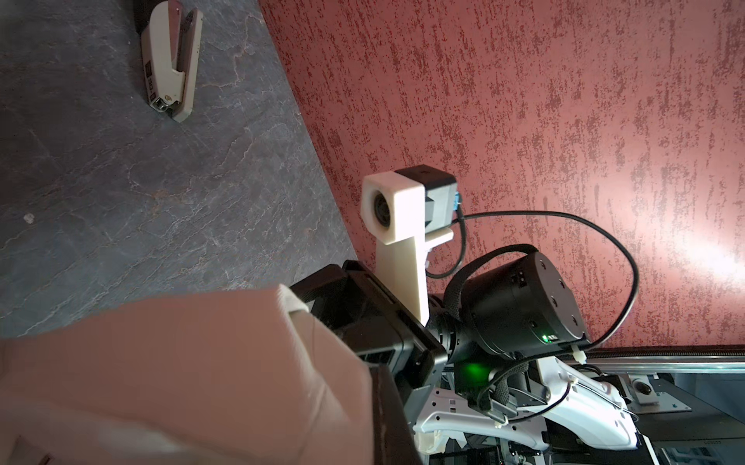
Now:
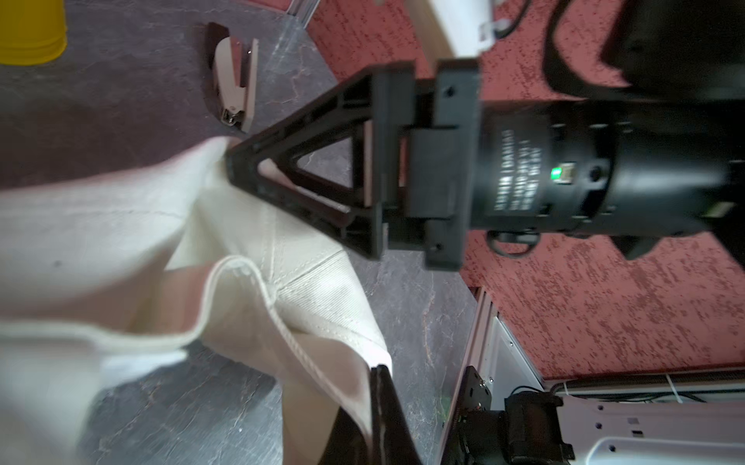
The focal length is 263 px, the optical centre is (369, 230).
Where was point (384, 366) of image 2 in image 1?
moved
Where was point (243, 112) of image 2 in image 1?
[180, 103]
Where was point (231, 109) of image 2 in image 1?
[166, 98]
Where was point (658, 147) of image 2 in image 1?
moved
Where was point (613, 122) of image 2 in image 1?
moved
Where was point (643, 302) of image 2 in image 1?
hidden
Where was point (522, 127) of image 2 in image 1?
moved
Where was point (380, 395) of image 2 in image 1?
on the gripper
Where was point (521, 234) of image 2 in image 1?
moved
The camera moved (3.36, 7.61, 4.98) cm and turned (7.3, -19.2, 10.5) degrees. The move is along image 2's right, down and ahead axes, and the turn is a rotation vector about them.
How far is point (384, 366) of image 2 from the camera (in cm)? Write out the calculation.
Match in image 1: it moved, so can't triangulate
Depth by eye ≈ 9.1 cm
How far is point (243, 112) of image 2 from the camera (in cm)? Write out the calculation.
Match in image 1: (180, 103)
Lens distortion: small, but non-square pixels can throw off triangulation
Depth by eye ≈ 33.1 cm
